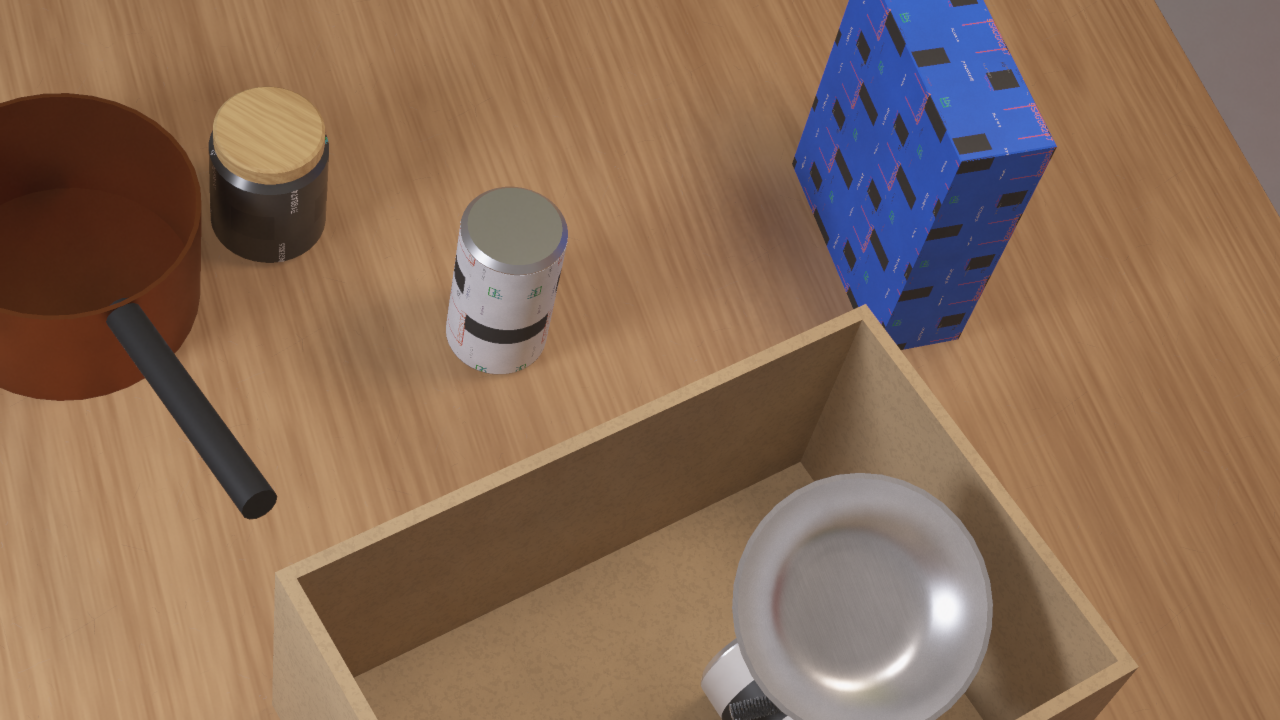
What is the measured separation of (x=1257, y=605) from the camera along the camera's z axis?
136.5 centimetres

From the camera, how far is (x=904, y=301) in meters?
1.372

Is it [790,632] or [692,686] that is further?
[692,686]

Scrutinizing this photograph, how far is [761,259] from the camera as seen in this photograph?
4.770 feet

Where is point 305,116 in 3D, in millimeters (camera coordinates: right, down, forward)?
(-211, -154, 1333)

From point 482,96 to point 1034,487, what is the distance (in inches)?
18.51

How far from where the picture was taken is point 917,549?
1.179 m

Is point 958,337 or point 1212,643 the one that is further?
point 958,337

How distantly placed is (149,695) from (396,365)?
27.0cm

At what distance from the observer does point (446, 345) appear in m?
1.377

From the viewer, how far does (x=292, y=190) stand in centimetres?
132.5

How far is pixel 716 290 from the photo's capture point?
1.434 meters

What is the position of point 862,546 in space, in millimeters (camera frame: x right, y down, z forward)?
(124, 104, 1182)

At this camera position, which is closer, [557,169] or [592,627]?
[592,627]

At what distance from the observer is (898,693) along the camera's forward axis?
1.163 m

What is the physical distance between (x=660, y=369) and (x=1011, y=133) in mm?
283

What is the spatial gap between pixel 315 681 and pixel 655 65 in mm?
604
